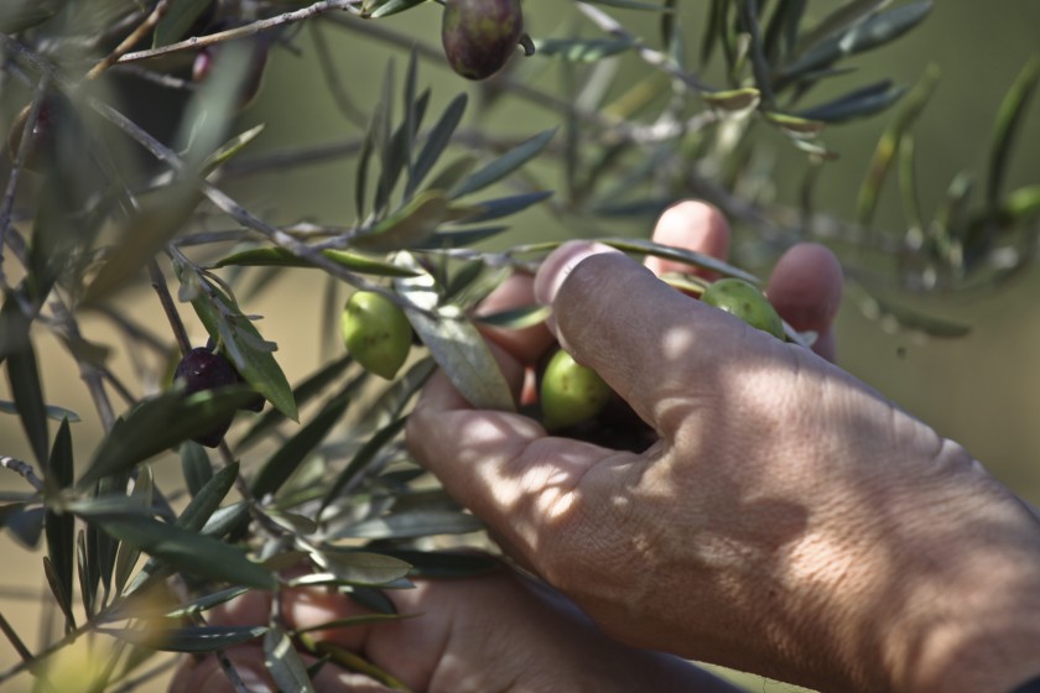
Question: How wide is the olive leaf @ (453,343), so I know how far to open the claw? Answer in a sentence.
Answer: I'd estimate 1.3 centimeters.

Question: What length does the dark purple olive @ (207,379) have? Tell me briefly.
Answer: Best guess, 2.2 centimeters.

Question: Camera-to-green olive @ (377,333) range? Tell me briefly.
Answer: 44.2 centimeters from the camera.

